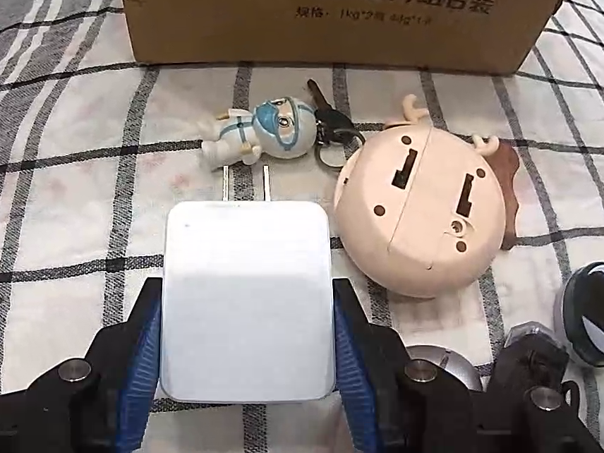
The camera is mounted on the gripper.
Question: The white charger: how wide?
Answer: Approximately 1.7 inches.

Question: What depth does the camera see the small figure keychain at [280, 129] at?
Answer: It's about 7.0 inches away.

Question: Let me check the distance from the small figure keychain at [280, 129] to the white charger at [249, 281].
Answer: About 3.4 inches, straight-line.

